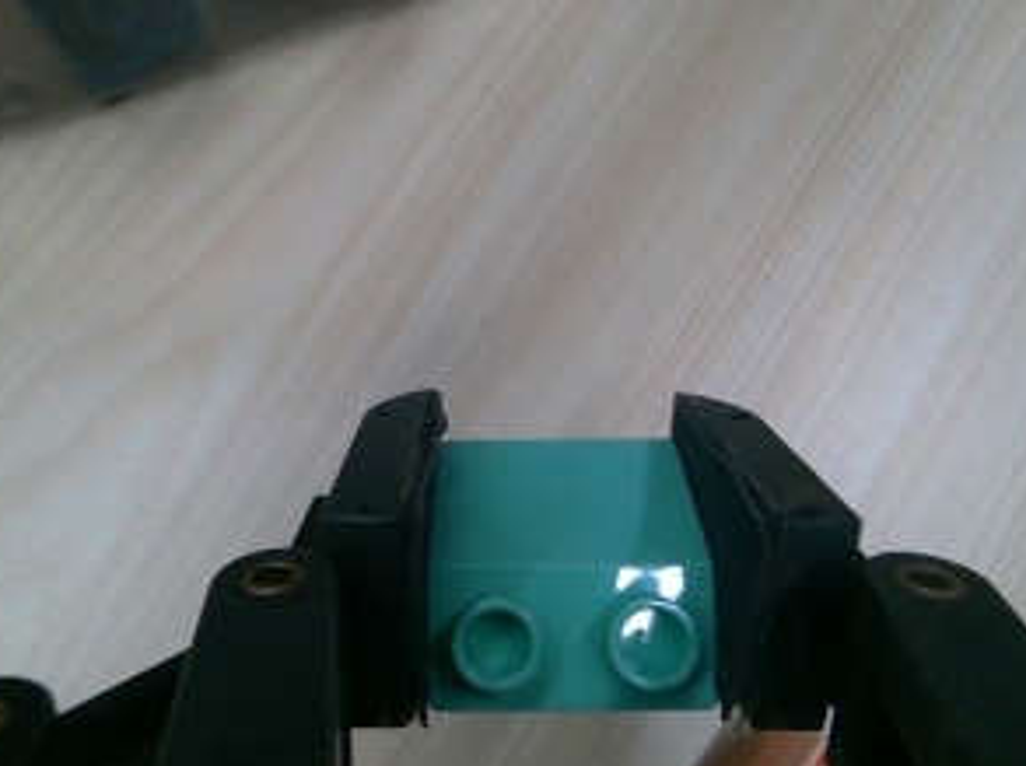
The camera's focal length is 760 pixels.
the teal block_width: 3.1 cm
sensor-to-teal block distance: 8.5 cm
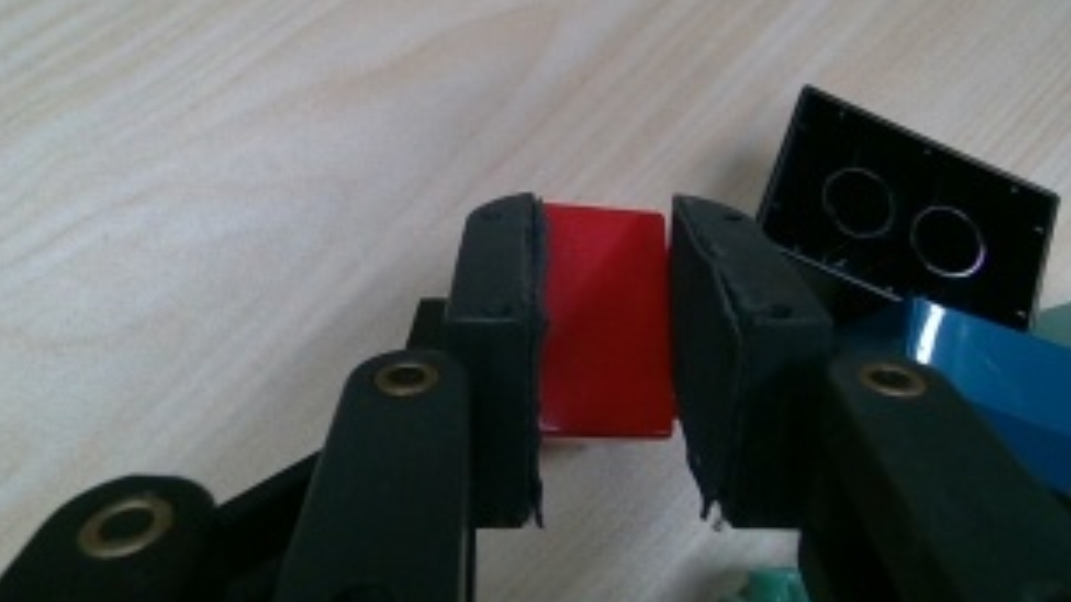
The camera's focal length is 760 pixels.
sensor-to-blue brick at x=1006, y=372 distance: 11.0 cm
